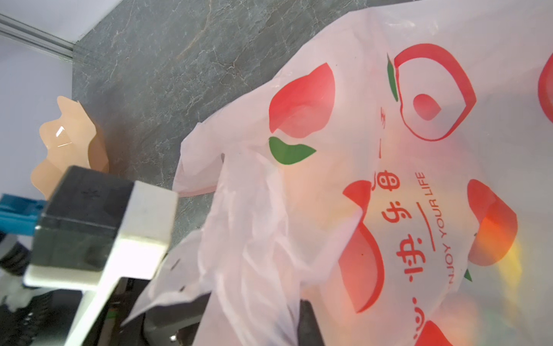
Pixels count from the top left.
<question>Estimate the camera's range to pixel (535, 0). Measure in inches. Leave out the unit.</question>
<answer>7.3</answer>
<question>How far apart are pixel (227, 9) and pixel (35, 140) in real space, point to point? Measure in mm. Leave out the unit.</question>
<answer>572</answer>
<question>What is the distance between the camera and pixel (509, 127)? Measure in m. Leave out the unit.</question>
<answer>0.187</answer>
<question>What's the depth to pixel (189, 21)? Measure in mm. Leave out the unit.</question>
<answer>416</answer>
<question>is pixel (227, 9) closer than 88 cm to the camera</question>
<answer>yep</answer>
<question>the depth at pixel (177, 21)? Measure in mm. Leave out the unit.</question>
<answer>436</answer>
